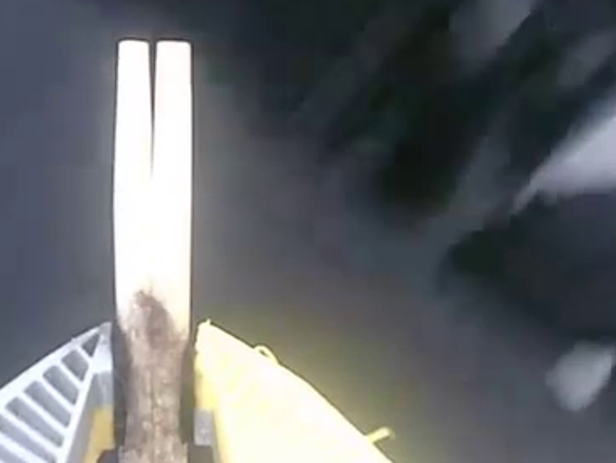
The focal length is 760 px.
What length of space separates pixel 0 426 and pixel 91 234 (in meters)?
0.304

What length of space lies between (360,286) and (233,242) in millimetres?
83

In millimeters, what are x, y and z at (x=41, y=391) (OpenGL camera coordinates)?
(-39, -23, -109)

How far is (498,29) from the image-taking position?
813 millimetres

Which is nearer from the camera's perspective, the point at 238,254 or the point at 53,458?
the point at 53,458

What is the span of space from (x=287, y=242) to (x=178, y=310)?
0.322 m

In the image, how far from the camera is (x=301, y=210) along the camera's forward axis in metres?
0.478

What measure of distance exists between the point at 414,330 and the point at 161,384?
0.344 metres

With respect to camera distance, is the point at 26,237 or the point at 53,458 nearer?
the point at 53,458

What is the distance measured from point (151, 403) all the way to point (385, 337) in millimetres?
326

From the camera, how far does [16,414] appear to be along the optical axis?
10.2cm

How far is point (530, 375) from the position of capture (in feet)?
1.609

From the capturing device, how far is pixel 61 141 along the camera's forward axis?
1.370ft

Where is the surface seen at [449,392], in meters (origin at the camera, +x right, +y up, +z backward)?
(0.081, -0.093, -0.450)

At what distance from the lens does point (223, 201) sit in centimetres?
45.1

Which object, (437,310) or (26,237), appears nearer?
(26,237)

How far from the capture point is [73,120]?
42.9 cm

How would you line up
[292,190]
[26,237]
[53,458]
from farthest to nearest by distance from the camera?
[292,190] → [26,237] → [53,458]

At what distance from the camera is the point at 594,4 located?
81.8 cm

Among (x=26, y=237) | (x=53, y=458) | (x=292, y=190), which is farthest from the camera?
(x=292, y=190)

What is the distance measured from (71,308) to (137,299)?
24.6 cm

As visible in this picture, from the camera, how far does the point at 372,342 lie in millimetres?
444

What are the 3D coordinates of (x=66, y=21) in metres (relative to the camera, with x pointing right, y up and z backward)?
(-0.152, 0.133, -0.472)
